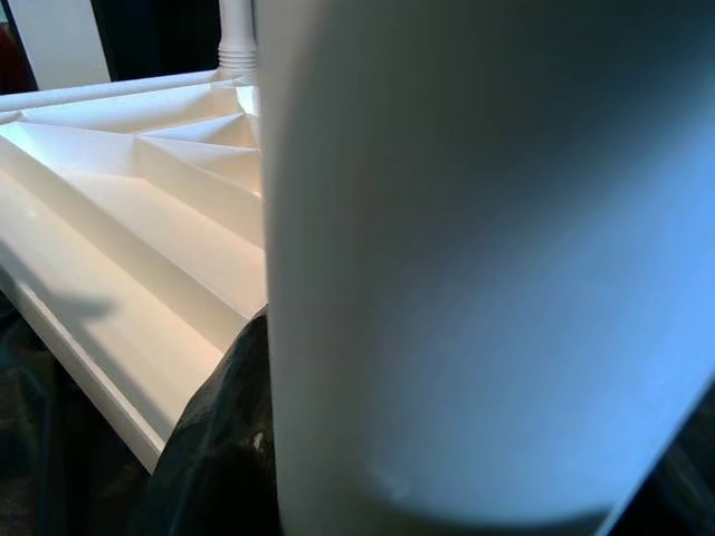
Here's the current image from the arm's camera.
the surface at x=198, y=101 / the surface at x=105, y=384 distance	34.9 centimeters
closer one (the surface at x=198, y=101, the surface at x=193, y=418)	the surface at x=193, y=418
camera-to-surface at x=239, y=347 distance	6.9 centimeters
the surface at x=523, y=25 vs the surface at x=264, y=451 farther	the surface at x=264, y=451
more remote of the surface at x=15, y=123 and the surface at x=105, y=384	the surface at x=15, y=123
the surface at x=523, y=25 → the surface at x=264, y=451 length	5.8 centimeters
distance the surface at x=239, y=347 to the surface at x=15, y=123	32.2 centimeters
